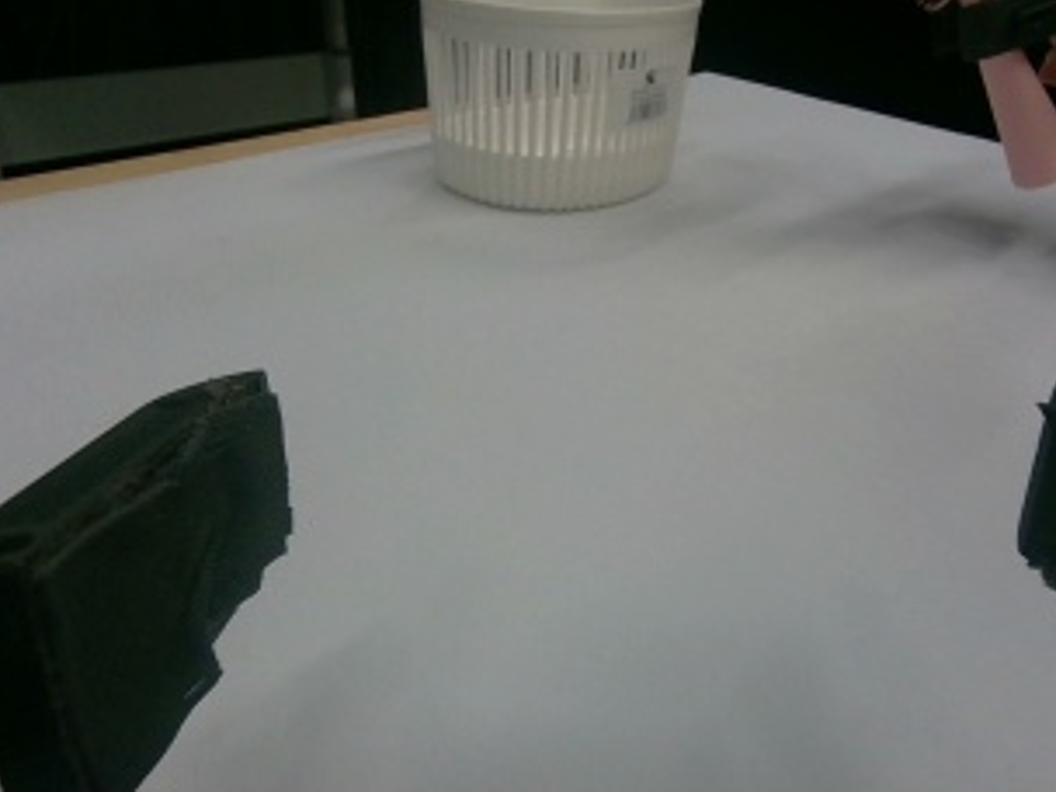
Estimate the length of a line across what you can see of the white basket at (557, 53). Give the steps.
Physical span ~ 13.8 cm
Edge pixels: (429, 85), (686, 85)
Span in the image = 686 - 429 = 257 px
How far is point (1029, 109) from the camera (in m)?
0.348
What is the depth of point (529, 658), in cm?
17.7
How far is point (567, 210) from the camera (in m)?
0.414
